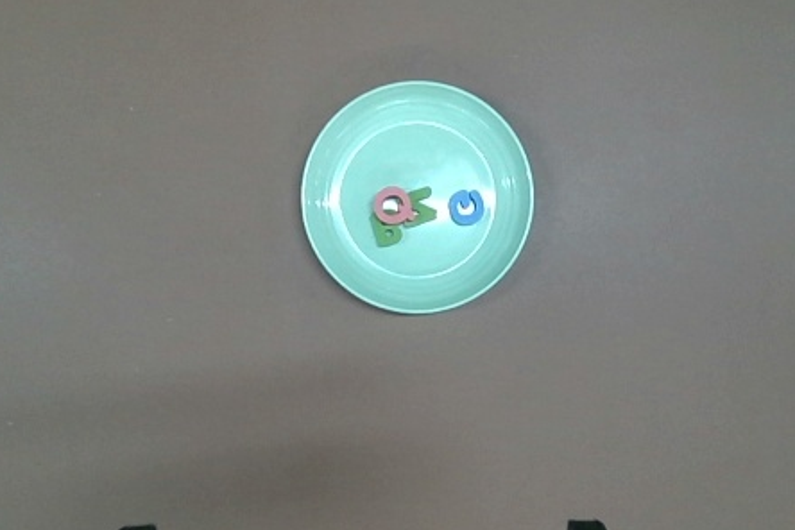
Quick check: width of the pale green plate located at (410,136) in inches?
7.8 inches

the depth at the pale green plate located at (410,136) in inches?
23.9 inches

